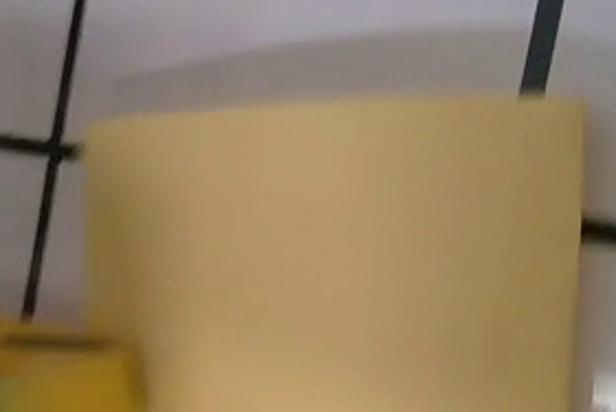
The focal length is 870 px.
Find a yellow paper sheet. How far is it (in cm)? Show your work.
Location: (335, 278)
Edges: (145, 372), (567, 385)
Apparent size = sqrt((567 - 145)^2 + (385 - 372)^2) = 422 px
Real size: about 7.4 cm
Depth = focal length * real size / apparent size = 870 * 7.4 / 422 = 15.3 cm
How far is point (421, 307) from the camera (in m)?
0.14
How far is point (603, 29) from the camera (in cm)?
13.2
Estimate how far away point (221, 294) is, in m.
0.16
